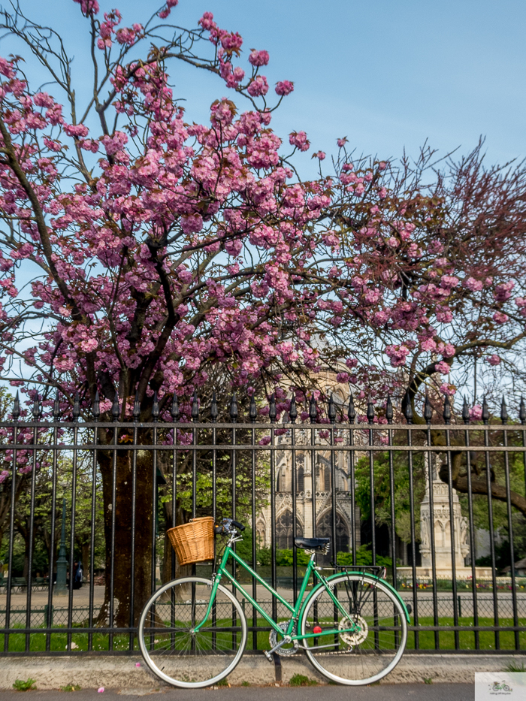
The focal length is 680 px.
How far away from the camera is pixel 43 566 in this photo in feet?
173

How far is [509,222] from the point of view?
34.6 ft

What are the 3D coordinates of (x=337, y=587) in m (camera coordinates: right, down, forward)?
(0.64, 2.03, 5.83)

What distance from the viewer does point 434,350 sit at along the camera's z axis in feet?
32.3

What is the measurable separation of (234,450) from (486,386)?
7.73 m

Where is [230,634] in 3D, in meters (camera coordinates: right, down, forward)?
(-0.32, 2.78, 6.63)

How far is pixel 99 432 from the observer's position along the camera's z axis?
1027 centimetres

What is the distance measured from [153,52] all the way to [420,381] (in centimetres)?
654

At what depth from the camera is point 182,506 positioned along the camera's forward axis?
23047 millimetres

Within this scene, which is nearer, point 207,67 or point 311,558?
point 311,558

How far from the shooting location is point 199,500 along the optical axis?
25.1m

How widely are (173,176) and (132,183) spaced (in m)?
0.87

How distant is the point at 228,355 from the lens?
1075 cm

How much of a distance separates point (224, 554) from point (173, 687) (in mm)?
1197

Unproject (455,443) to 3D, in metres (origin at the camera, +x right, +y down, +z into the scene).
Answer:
(4.42, 2.13, 15.53)

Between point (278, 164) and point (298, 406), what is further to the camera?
point (298, 406)

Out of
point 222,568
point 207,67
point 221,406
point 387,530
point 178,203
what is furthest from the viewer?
point 387,530

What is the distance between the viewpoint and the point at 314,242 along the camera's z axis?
10.3 meters

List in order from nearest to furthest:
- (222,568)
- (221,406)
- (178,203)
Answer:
(222,568) → (178,203) → (221,406)

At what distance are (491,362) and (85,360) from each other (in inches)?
262

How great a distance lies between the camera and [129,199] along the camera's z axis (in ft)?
26.5

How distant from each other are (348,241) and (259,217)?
186 centimetres

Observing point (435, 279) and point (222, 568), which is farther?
point (435, 279)
